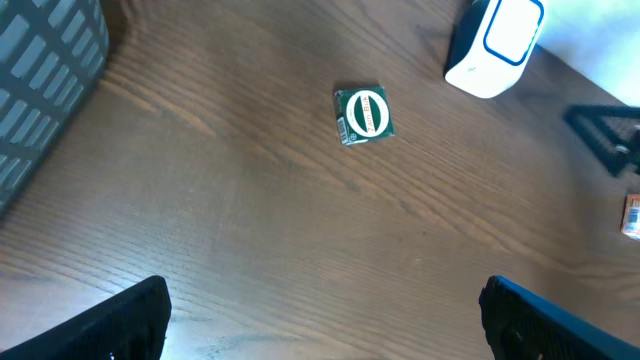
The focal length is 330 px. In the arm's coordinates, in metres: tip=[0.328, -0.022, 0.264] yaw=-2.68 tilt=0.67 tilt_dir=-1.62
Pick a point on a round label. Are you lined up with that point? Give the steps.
Round label: pixel (367, 109)
Spot straight below the gripper: (229, 238)
Error right in the image ≈ 0.152 m
Error up in the image ≈ 0.155 m
Image right, in the arm's axes = (cos(yaw), sin(yaw)) = (cos(-2.68), sin(-2.68)) = (-0.895, -0.445)
Image up, in the arm's axes = (-sin(yaw), cos(yaw)) = (0.445, -0.895)
Move = error right × image right + error up × image up = 0.152 × (-0.895, -0.445) + 0.155 × (0.445, -0.895) = (-0.067, -0.206) m
Target = tip + move = (0.328, -0.022) + (-0.067, -0.206) = (0.261, -0.228) m
Distance to move = √((-0.067)² + (-0.206)²) = 0.217 m
Lined up (within 0.02 m)? 0.217 ≥ 0.02, so no
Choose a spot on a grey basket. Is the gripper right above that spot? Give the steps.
Grey basket: pixel (54, 34)
Spot straight below the gripper: (229, 238)
Error right in the image ≈ -0.124 m
Error up in the image ≈ 0.134 m
Image right, in the arm's axes = (cos(yaw), sin(yaw)) = (cos(-2.68), sin(-2.68)) = (-0.895, -0.445)
Image up, in the arm's axes = (-sin(yaw), cos(yaw)) = (0.445, -0.895)
Move = error right × image right + error up × image up = -0.124 × (-0.895, -0.445) + 0.134 × (0.445, -0.895) = (0.171, -0.065) m
Target = tip + move = (0.328, -0.022) + (0.171, -0.065) = (0.499, -0.087) m
Distance to move = √(0.171² + (-0.065)²) = 0.183 m
Lined up (within 0.02 m)? 0.183 ≥ 0.02, so no
